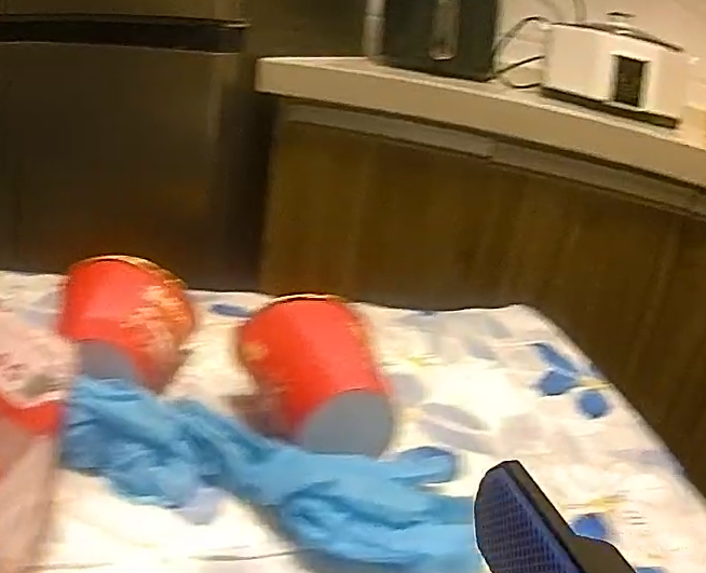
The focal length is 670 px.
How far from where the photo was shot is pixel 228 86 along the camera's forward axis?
2.783 feet

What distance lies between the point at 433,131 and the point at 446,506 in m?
0.70

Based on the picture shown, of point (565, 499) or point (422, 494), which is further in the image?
point (565, 499)

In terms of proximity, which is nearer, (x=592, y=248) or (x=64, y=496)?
(x=64, y=496)

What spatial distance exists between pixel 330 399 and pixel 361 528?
6.0 centimetres

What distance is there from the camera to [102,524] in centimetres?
24.9

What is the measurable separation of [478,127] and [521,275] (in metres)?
0.21

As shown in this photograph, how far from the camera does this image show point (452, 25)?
108.5cm

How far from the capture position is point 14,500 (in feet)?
0.61

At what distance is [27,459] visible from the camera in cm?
19.4

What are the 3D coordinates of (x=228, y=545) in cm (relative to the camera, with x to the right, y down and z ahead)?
(-4.8, 10.6, 25.6)

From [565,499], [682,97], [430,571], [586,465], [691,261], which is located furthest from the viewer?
[682,97]

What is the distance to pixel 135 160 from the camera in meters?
0.88

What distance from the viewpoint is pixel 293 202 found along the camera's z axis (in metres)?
0.98

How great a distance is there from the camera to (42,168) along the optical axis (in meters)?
0.93

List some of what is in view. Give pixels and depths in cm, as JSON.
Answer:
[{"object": "counter", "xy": [458, 104], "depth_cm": 85.8}]

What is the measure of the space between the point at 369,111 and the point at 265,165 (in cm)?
18.8

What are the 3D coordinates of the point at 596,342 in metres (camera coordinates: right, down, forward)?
(0.353, 0.077, 0.914)
